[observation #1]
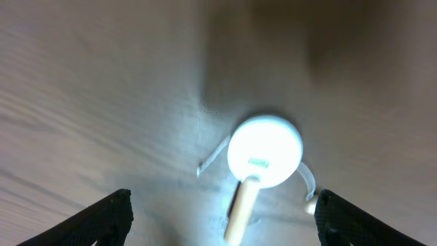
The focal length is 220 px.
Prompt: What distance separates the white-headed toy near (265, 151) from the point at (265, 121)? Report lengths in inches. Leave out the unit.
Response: 0.8

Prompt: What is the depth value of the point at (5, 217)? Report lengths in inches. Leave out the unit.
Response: 8.5

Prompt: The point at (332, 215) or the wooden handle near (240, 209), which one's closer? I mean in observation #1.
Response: point at (332, 215)

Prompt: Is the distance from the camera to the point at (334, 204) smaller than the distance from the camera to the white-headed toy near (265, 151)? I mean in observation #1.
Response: Yes

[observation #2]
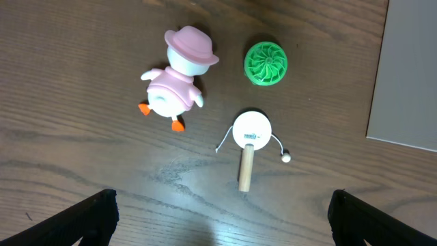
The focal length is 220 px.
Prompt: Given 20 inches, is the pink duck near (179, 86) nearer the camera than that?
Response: Yes

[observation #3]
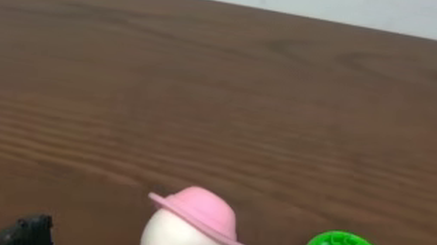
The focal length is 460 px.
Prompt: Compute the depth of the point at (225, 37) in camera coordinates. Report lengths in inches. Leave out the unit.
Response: 20.9

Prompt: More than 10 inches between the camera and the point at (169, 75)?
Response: Yes

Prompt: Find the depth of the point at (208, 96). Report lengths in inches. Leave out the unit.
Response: 17.0

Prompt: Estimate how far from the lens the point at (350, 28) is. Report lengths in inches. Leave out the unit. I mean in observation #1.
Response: 5.2

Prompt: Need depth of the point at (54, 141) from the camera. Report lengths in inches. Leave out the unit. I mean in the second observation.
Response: 11.4

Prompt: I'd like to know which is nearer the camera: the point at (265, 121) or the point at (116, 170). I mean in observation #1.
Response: point at (265, 121)

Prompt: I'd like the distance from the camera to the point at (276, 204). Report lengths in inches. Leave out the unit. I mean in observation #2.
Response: 11.9

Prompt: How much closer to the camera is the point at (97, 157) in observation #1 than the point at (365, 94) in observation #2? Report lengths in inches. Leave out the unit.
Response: 4.4

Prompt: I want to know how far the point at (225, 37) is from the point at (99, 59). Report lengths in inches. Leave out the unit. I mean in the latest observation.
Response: 5.8

